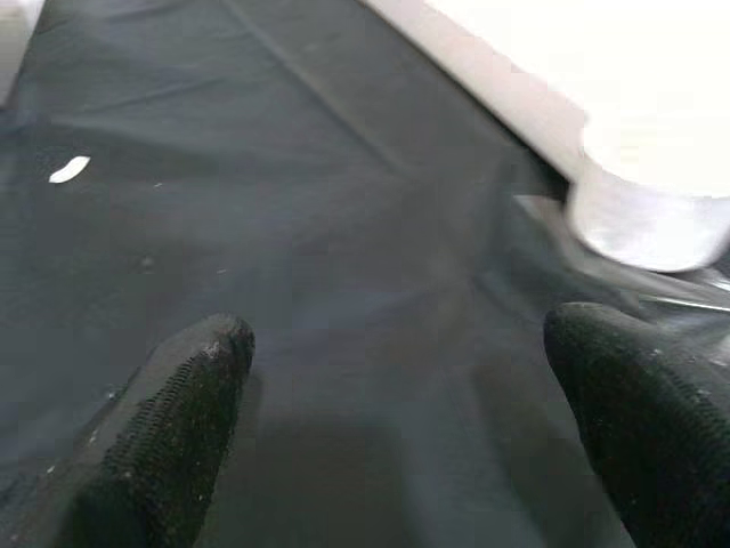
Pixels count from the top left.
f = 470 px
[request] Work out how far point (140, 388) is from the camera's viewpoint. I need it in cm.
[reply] Approx. 7.0 cm
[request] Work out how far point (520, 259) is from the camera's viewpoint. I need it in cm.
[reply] Approx. 20.3 cm
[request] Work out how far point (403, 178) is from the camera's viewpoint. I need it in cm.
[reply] Approx. 25.3 cm
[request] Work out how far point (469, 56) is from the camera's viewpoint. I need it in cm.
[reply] Approx. 30.6 cm
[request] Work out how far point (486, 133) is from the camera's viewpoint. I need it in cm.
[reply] Approx. 27.4 cm
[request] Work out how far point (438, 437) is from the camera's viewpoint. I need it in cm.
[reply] Approx. 15.0 cm
